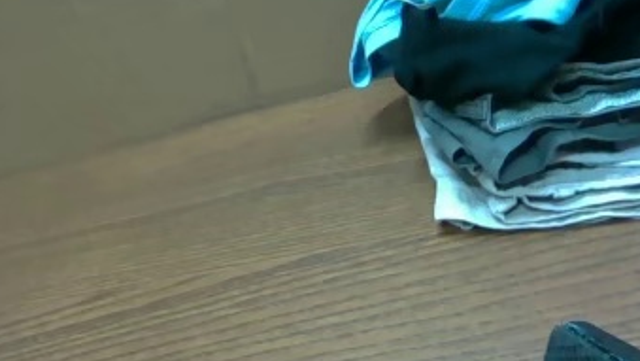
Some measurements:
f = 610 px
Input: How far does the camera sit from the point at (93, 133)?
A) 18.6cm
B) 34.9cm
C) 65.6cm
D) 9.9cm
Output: C)
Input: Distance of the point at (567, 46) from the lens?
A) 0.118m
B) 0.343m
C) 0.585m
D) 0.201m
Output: B)
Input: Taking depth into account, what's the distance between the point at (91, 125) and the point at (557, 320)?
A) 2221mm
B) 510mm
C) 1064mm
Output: B)
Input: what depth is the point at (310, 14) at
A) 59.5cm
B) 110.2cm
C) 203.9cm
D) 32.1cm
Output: A)
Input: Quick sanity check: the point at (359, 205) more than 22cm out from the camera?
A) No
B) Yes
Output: B)
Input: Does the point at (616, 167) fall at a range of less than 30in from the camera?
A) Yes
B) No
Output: A)
